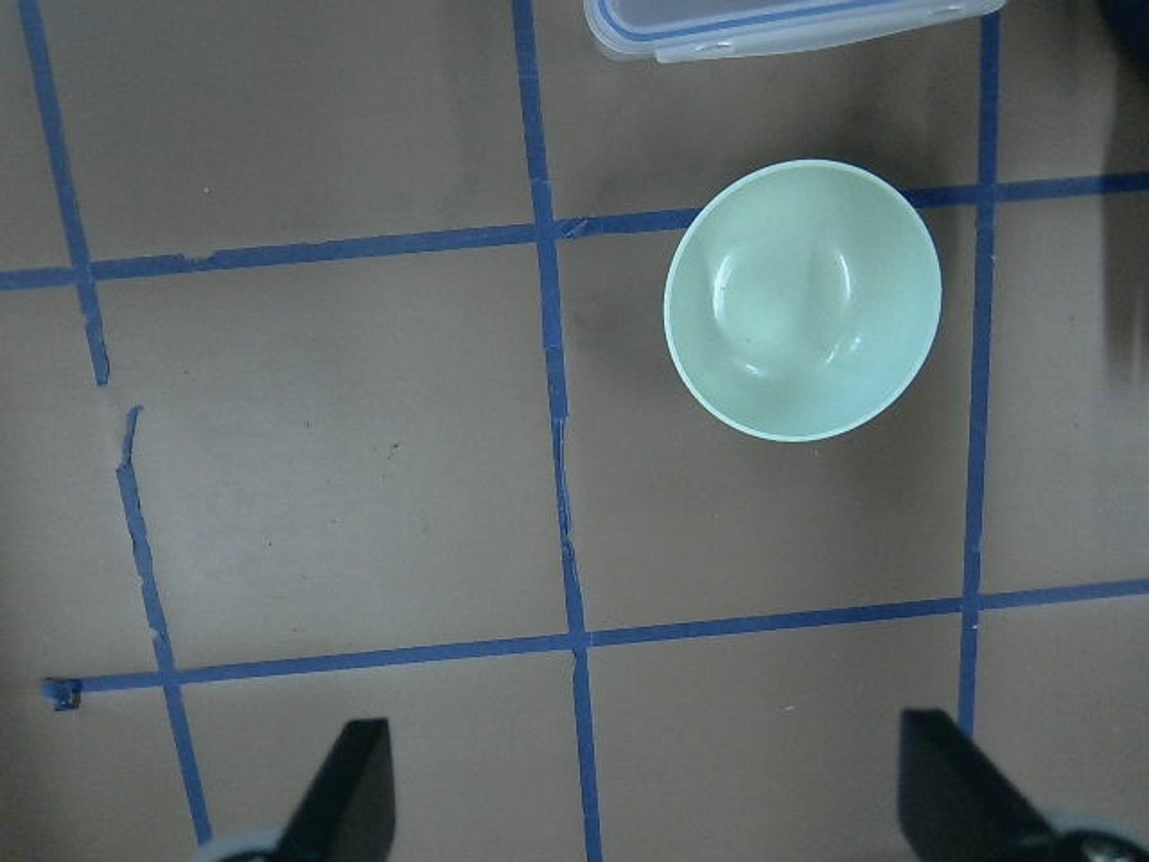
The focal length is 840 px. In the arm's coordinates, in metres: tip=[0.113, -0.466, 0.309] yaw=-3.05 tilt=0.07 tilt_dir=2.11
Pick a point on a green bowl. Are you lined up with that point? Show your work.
Green bowl: at (803, 306)
Where the gripper would land: (582, 435)
Error right in the picture ≈ 0.122 m
Error up in the picture ≈ 0.069 m
Picture right, in the arm's axes = (cos(yaw), sin(yaw)) = (cos(-3.05), sin(-3.05)) = (-0.996, -0.091)
Picture up, in the arm's axes = (-sin(yaw), cos(yaw)) = (0.091, -0.996)
Move = error right · picture right + error up · picture up = 0.122 · (-0.996, -0.091) + 0.069 · (0.091, -0.996) = (-0.115, -0.080) m
Goal = tip + move = (0.113, -0.466) + (-0.115, -0.080) = (-0.002, -0.546) m
Distance to move = √((-0.115)² + (-0.080)²) = 0.140 m
Lined up (within 0.02 m)? 0.140 ≥ 0.02, so no
